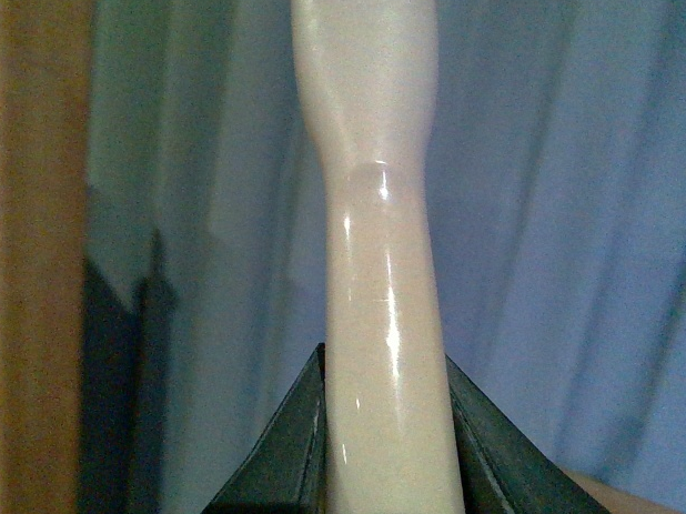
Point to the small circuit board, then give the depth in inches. No small circuit board in view, so I can't say.
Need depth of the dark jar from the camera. This photo doesn't show any dark jar.
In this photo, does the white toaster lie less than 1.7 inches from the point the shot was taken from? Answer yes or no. I don't see the white toaster anywhere in the frame.
